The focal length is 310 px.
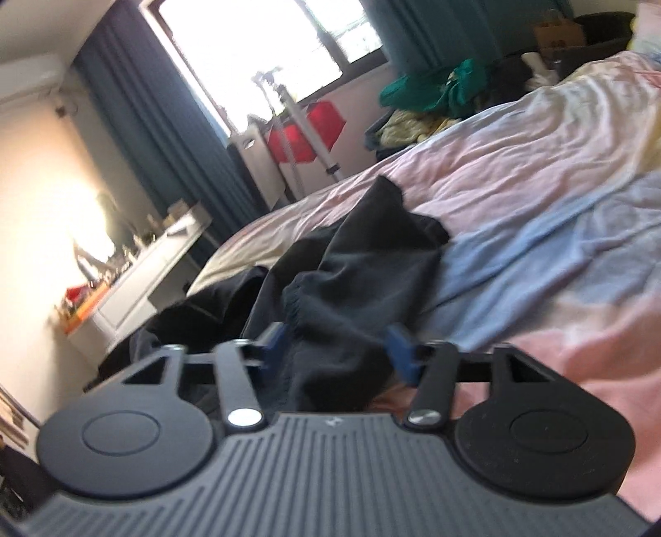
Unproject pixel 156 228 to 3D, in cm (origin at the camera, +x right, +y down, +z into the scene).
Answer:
(-127.4, -22.4, 189.5)

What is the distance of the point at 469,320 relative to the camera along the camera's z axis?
0.249 m

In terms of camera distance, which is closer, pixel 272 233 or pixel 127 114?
pixel 272 233

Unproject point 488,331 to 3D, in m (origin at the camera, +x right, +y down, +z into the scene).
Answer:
(0.122, 0.058, 0.225)

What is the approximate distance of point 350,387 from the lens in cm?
23.1

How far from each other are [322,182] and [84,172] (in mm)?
1731

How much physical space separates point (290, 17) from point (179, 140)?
1.152 m

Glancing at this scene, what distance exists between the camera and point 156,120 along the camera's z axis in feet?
5.870

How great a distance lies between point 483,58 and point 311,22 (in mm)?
1062

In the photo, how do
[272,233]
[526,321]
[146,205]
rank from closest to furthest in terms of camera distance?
[526,321] < [272,233] < [146,205]

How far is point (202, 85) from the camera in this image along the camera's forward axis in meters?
1.782

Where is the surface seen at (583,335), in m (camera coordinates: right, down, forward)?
(0.175, 0.054, 0.164)

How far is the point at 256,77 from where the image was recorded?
1.134m

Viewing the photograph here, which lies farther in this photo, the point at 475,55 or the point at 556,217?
the point at 475,55

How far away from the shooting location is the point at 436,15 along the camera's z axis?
1.208 metres

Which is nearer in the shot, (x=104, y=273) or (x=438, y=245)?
(x=438, y=245)

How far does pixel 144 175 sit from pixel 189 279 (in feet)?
3.034

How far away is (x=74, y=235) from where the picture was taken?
1.385 m

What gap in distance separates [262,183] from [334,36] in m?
1.160

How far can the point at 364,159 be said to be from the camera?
1.760m

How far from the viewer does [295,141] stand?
1.396 m

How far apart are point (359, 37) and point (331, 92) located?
0.414 metres

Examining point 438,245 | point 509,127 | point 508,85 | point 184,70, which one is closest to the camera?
point 438,245
